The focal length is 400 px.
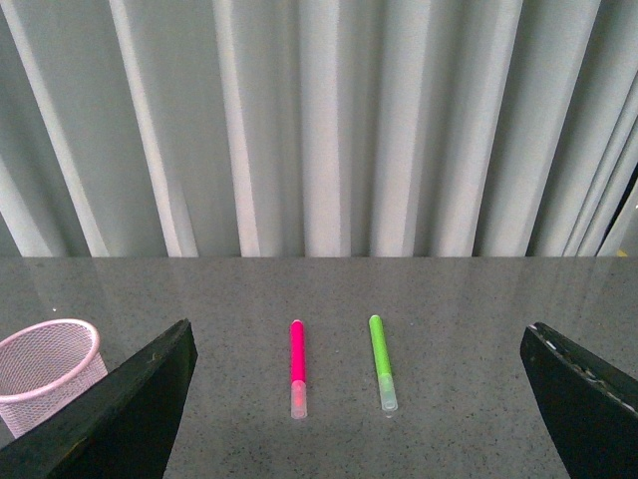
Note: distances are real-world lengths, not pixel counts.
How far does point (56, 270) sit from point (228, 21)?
47.0 cm

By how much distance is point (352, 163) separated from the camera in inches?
23.92

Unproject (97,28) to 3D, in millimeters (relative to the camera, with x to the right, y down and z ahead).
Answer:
(-294, -286, 520)

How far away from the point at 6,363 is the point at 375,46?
55.2cm

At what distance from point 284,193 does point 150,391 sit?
0.588 meters

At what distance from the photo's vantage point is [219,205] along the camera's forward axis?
665mm

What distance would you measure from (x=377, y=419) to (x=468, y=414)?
0.297 feet

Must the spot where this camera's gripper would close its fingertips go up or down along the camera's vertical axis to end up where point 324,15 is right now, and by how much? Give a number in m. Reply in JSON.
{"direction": "up", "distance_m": 0.304}

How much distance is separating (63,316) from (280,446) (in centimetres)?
36.8

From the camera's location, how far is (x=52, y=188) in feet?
2.140

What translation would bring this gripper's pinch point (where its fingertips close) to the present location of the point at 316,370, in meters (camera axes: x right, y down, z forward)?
(-0.011, 0.119, 0.343)

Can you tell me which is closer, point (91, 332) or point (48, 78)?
point (91, 332)

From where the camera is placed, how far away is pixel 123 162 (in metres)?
0.623

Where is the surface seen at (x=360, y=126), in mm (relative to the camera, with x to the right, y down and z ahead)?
(61, -177, 594)

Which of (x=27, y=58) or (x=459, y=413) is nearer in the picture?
(x=459, y=413)

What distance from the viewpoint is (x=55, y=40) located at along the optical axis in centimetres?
49.9

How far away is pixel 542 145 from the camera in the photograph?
0.556 meters

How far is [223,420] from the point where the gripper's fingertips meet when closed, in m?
0.340

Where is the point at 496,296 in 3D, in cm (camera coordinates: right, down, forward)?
(25.4, 7.5, 56.5)

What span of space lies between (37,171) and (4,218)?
93mm

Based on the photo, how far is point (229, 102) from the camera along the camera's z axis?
0.534m

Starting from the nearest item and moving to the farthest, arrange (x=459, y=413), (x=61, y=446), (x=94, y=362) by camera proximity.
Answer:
(x=61, y=446), (x=94, y=362), (x=459, y=413)

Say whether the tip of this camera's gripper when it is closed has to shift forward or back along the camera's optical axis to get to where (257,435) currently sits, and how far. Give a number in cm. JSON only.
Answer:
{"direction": "forward", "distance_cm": 27.3}

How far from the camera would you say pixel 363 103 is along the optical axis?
58.1 cm

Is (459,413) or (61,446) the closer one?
(61,446)

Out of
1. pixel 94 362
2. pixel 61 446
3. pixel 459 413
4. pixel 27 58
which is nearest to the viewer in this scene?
pixel 61 446

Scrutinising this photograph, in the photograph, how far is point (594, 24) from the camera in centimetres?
50.6
